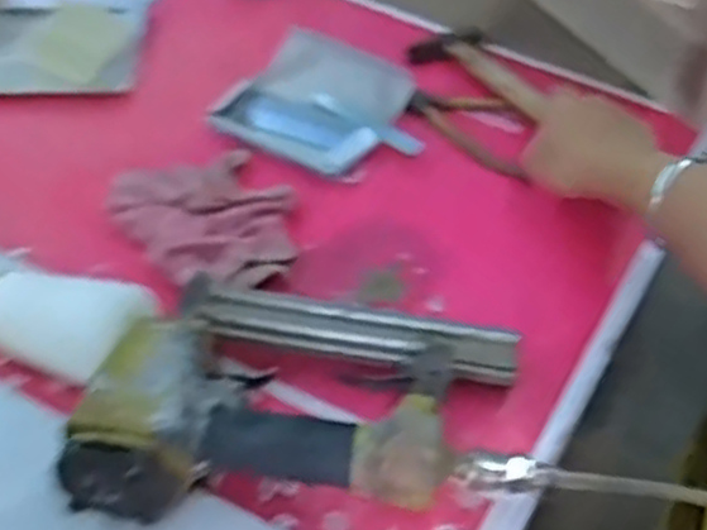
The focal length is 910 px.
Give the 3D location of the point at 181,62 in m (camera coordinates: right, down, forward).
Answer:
(-0.144, -0.175, 0.813)

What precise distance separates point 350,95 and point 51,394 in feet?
1.11

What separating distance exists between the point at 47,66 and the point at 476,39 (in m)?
0.37

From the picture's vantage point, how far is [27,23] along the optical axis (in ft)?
2.73

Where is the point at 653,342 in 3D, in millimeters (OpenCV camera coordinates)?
(418, 107, 1218)

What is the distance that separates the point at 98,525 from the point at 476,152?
39.3cm

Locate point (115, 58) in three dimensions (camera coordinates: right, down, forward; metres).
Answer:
(-0.196, -0.174, 0.802)

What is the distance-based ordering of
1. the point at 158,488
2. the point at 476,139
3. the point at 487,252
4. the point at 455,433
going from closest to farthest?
1. the point at 158,488
2. the point at 455,433
3. the point at 487,252
4. the point at 476,139

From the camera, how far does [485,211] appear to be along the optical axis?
0.68 m

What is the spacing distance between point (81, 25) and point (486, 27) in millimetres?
374

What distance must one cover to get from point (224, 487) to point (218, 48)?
447mm

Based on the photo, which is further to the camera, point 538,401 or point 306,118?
point 306,118

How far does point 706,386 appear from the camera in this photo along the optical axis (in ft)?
3.93

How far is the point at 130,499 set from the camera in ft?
1.56

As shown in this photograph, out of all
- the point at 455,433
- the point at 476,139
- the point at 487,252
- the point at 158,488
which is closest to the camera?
the point at 158,488

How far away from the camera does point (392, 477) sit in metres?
0.48

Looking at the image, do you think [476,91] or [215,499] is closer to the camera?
[215,499]

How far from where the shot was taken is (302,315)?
1.858 feet

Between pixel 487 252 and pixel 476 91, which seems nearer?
pixel 487 252

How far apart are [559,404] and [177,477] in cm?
23.2

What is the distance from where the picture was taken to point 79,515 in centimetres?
50.1

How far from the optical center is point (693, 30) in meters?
0.82

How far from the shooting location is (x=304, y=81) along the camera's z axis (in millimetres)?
772
